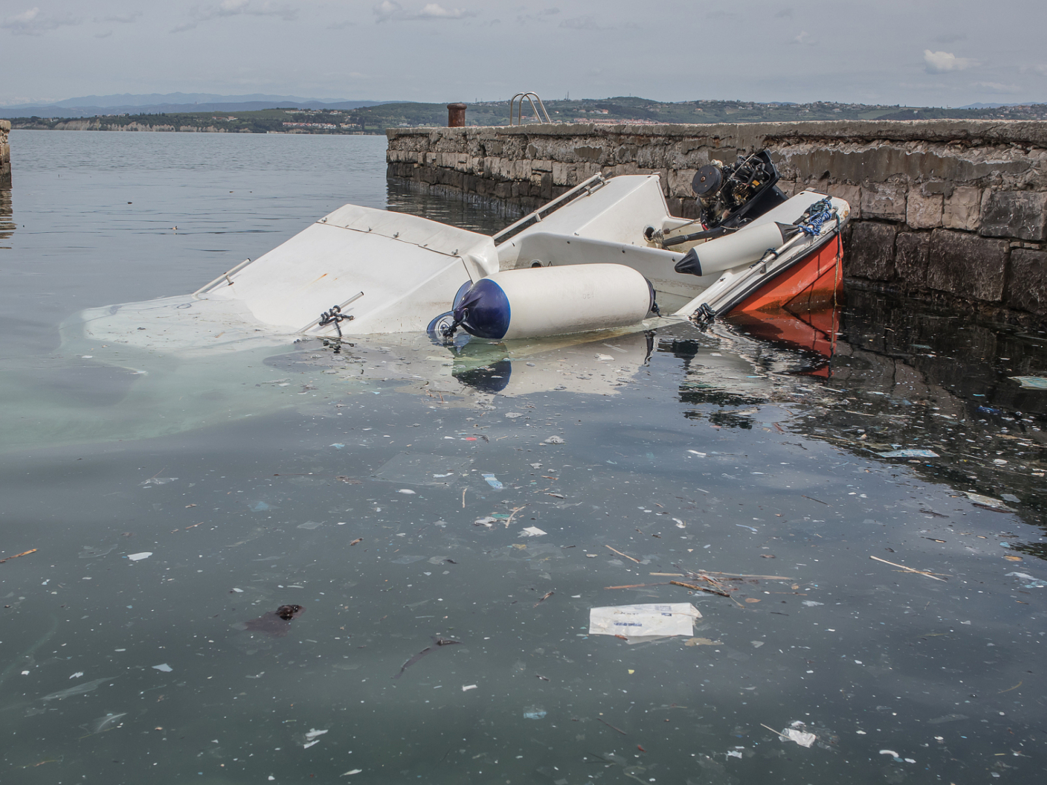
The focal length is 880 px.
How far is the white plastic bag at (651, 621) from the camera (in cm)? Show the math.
Edges: (589, 616), (701, 616)
Actual span ≈ 31.1 cm
Apparent span = 701 − 589 = 112 px
Depth = focal length × actual span ÷ apparent span = 880 × 31.1 ÷ 112 = 244.4 cm
